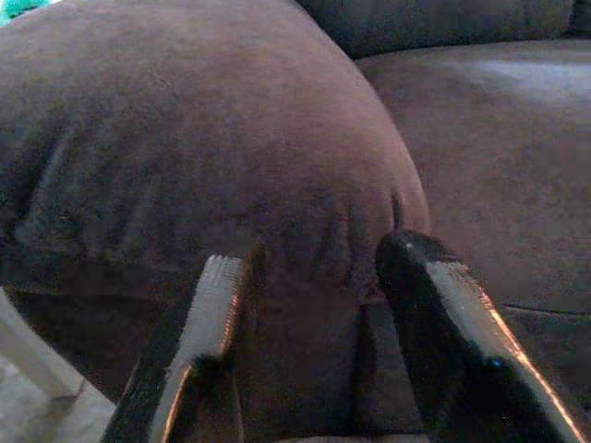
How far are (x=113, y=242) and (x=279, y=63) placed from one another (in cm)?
11.5

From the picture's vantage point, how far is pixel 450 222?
0.27 m

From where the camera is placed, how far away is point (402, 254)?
85 millimetres

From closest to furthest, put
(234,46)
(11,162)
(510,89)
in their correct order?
(11,162), (234,46), (510,89)

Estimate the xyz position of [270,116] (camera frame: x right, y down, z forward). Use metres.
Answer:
(-0.013, -0.045, 0.161)

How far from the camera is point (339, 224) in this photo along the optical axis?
0.16 meters

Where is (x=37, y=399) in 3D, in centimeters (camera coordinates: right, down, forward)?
(-47.6, 32.4, 67.0)

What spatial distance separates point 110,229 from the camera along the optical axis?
0.503 feet

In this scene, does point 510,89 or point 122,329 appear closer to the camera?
point 122,329

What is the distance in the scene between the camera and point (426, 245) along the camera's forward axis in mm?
81

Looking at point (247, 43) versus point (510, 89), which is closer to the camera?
point (247, 43)

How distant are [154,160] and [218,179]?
26 millimetres

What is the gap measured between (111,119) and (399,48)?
571 mm

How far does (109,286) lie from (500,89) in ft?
1.37

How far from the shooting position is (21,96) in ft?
0.47

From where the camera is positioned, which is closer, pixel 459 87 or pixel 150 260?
pixel 150 260

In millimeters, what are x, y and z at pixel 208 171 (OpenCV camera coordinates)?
(-37, -20, 150)

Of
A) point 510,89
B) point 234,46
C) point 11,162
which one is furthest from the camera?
point 510,89

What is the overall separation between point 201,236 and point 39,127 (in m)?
0.07

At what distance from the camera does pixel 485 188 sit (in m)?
0.29

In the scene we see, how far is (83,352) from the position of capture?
0.826 feet

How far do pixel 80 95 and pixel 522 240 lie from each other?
277 mm

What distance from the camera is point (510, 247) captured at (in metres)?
0.26
